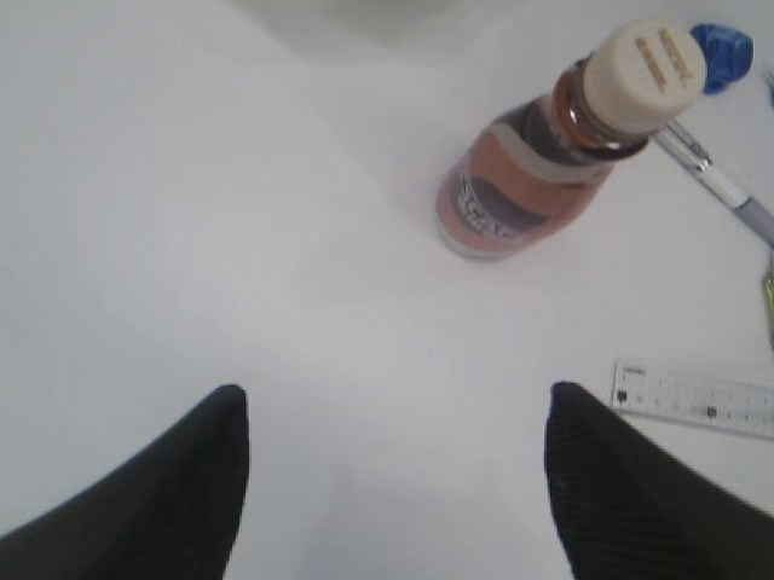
(1) How far ahead of the fingertips, along the gripper's axis, is the ruler seen at [648, 389]?
Solution: Along the gripper's pointing direction, the ruler seen at [648, 389] lies ahead of the fingertips by 18.3 cm.
(2) Would a 6 cm advance of the TCP along its approach vector fall short of the bottle seen at [538, 163]?
Solution: yep
(3) Does the ruler seen at [648, 389] sit on the left-hand side of the gripper in this picture?
Solution: nope
(4) Is the bottle seen at [538, 163] to your left, gripper-wise?
Solution: nope
(5) Looking at this wrist-camera photo, should the end effector go up or down to be pointed right at the bottle seen at [538, 163]?
Solution: Going by the hand-eye camera, the hand must shift toward the bottle seen at [538, 163] up.
